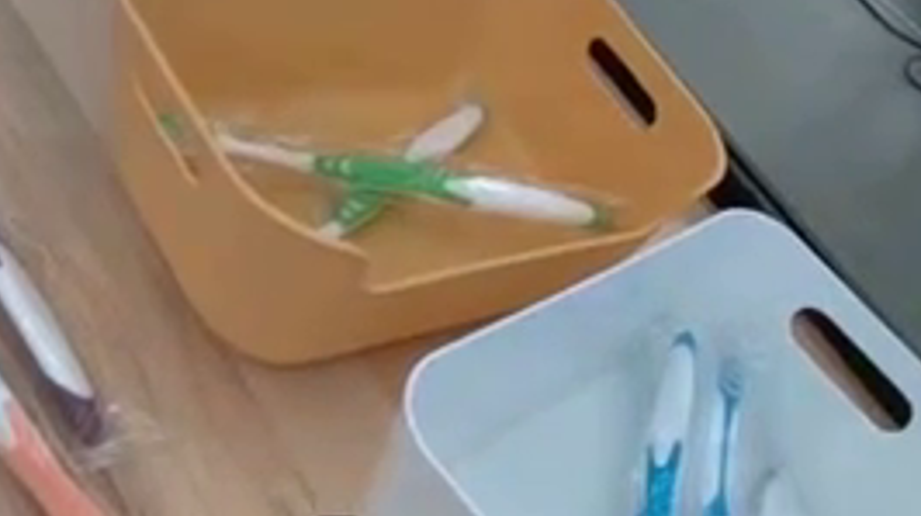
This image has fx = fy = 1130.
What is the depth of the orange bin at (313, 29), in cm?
40.7
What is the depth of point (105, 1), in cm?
44.3
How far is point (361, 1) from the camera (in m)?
0.434
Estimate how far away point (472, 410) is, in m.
0.363
